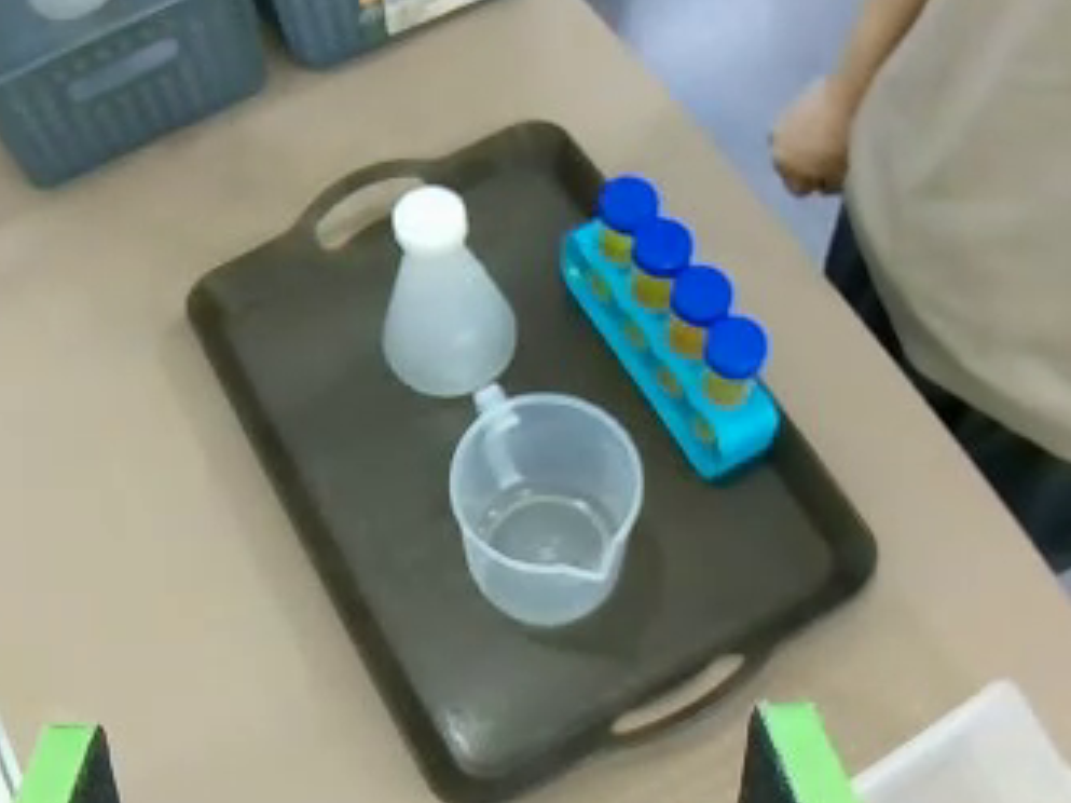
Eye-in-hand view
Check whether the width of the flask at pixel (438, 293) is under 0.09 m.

yes

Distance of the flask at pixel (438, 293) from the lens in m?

Estimated at 0.660 m.

